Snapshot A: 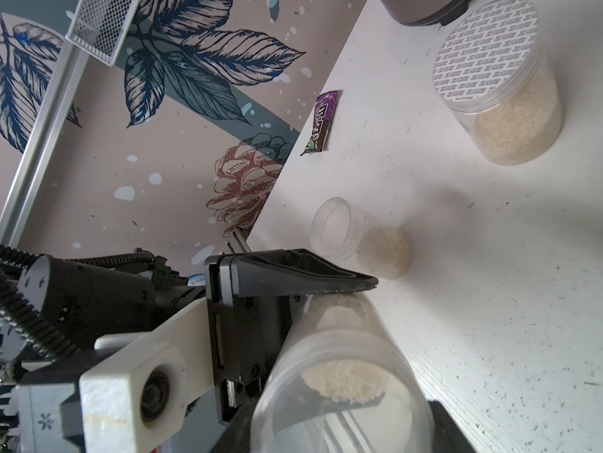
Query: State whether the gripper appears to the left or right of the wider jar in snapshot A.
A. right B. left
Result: B.
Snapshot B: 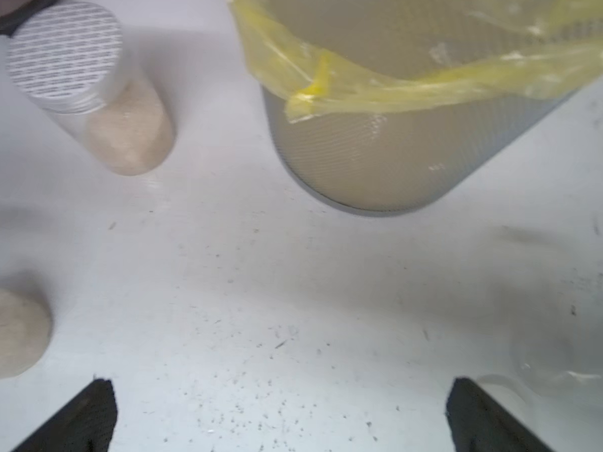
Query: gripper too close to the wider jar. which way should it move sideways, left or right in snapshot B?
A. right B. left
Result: A.
